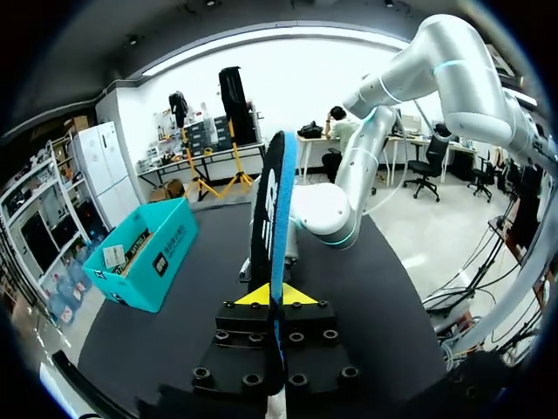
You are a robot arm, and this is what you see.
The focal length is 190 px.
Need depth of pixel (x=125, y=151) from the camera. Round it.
Pixel (x=125, y=151) sits about 2.29 m away.
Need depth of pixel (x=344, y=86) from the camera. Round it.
Pixel (x=344, y=86) sits about 2.29 m away.
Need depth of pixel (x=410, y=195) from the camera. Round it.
Pixel (x=410, y=195) sits about 2.20 m away.
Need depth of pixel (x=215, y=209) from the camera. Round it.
Pixel (x=215, y=209) sits about 0.86 m away.
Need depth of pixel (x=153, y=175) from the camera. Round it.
Pixel (x=153, y=175) sits about 2.95 m away.
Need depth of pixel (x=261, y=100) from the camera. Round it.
Pixel (x=261, y=100) sits about 2.49 m away.
